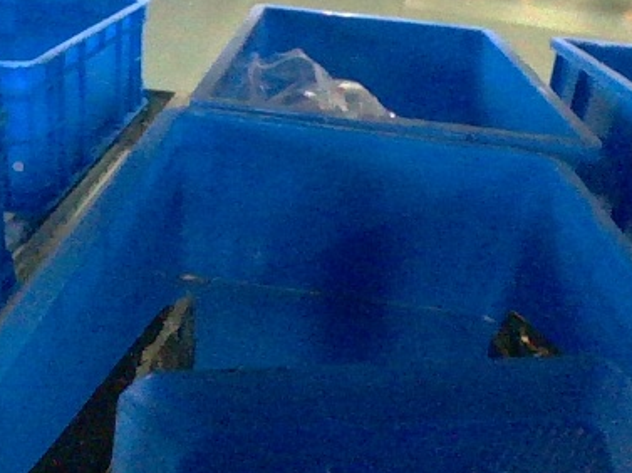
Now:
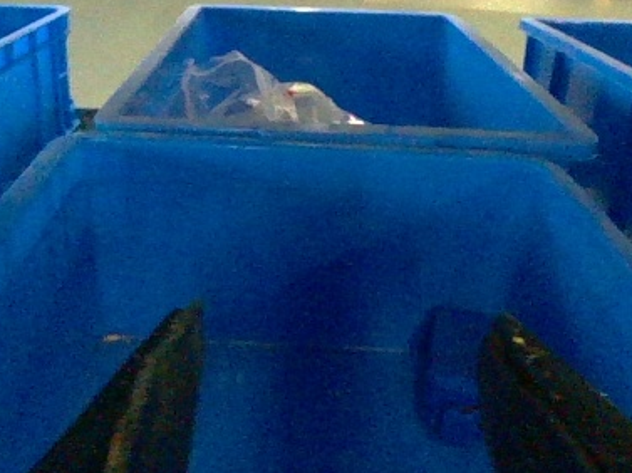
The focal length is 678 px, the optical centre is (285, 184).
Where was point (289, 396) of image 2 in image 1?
[331, 334]
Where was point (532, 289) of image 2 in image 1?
[535, 261]
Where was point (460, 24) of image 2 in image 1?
[496, 39]
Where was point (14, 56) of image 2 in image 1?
[105, 39]
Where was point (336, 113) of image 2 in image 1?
[379, 108]
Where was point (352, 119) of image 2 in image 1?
[393, 115]
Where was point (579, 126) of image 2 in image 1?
[587, 133]
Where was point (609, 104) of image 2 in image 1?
[621, 121]
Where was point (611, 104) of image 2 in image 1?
[622, 121]
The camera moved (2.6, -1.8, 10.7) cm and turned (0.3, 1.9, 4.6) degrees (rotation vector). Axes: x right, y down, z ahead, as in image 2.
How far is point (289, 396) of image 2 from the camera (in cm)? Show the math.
Same point in image 1: (331, 334)
Lens distortion: small
With the camera's turn undone = (331, 334) rotated by (-0.3, -1.9, -4.6) degrees = (321, 334)
Shift in y = 334 - 396 = -62 px
Pixels from centre = 334 - 184 = 150 px
Depth = (focal length × move down - pixels from centre × move ahead) / shift = (678 × (-1.8) - 150 × 10.7) / (-62) = (-1220.4 - 1605) / (-62) = -2825.4 / (-62) = 45.6 cm
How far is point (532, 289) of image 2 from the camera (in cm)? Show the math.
Same point in image 1: (535, 261)
Lens distortion: small
With the camera's turn undone = (535, 261) rotated by (-0.3, -1.9, -4.6) degrees = (515, 244)
Shift in y = 244 - 289 = -45 px
Pixels from centre = 244 - 184 = 60 px
Depth = (focal length × move down - pixels from centre × move ahead) / shift = (678 × (-1.8) - 60 × 10.7) / (-45) = (-1220.4 - 642) / (-45) = -1862.4 / (-45) = 41.4 cm
